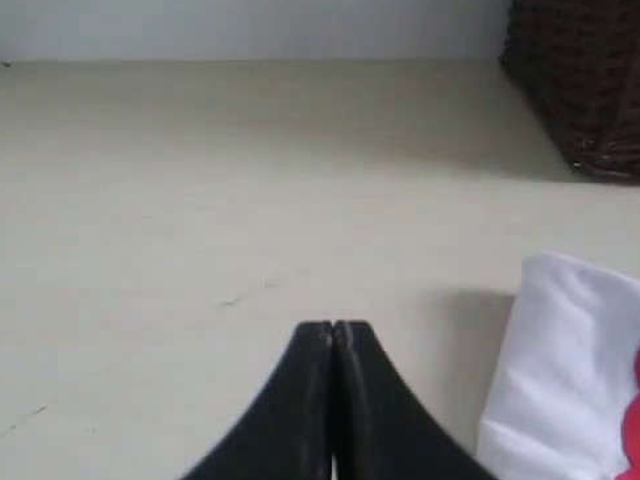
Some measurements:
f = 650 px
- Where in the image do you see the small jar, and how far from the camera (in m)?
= Not in frame
